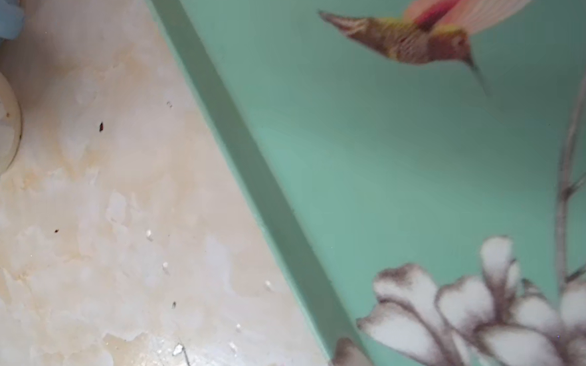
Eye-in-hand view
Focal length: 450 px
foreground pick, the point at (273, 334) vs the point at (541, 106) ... The point at (541, 106).
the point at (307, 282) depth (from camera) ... 20.3 cm.
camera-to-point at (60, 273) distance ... 25.3 cm.
